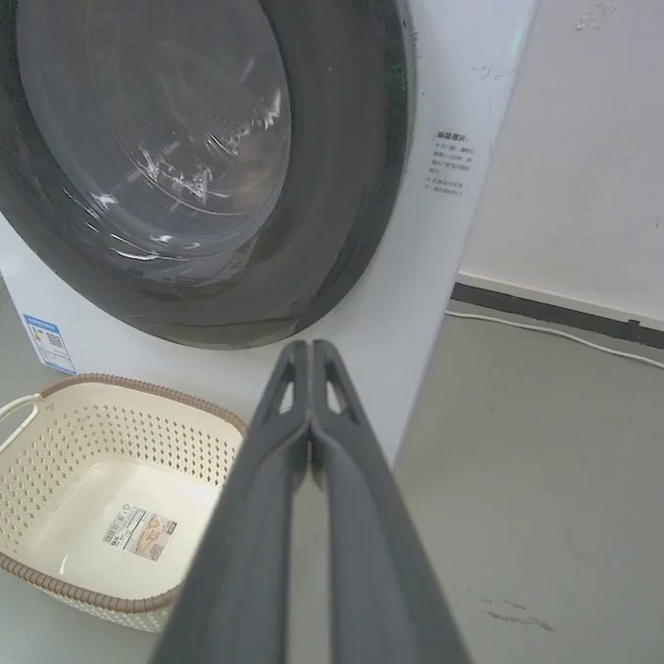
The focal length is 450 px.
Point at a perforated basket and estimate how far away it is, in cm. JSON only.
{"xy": [81, 508], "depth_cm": 60.3}
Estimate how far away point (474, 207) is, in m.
0.356
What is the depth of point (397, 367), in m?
0.481
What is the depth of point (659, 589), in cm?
55.4
